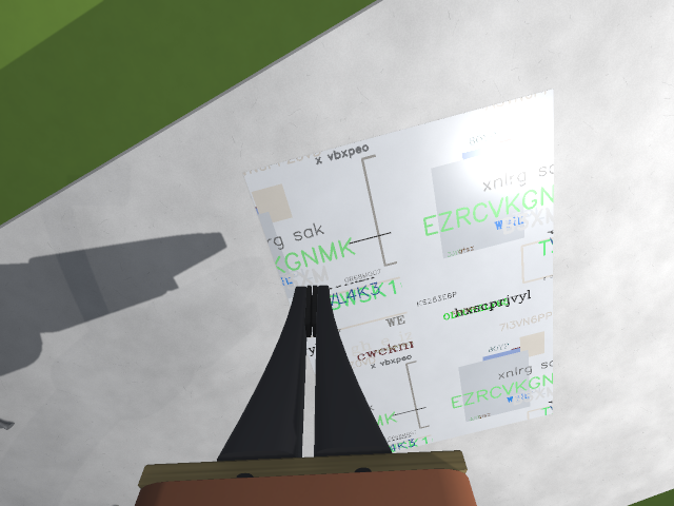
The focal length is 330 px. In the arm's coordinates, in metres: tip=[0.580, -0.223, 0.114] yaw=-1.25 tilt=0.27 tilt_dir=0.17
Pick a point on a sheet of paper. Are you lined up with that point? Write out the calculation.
Sheet of paper: pixel (430, 265)
Where the gripper would land: (312, 238)
Offset right in the picture ≈ 0.090 m
Offset up in the picture ≈ -0.026 m
Picture right, in the arm's axes = (cos(yaw), sin(yaw)) = (cos(-1.25), sin(-1.25)) = (0.315, -0.949)
Picture up, in the arm's axes = (-sin(yaw), cos(yaw)) = (0.949, 0.315)
Move = offset right × picture right + offset up × picture up = 0.090 × (0.315, -0.949) + (-0.026) × (0.949, 0.315) = (0.004, -0.094) m
Target = tip + move = (0.580, -0.223) + (0.004, -0.094) = (0.584, -0.317) m
Distance to move = √(0.004² + (-0.094)²) = 0.094 m
Lined up (within 0.02 m)? 0.094 ≥ 0.02, so no
